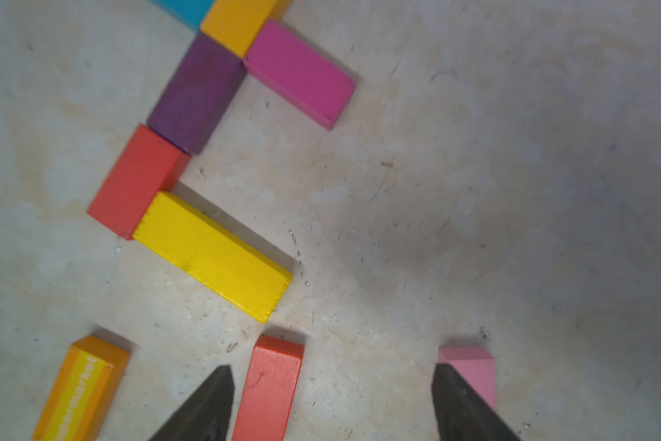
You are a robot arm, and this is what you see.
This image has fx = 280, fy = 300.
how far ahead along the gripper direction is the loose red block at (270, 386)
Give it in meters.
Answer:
0.038
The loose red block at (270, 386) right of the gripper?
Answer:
no
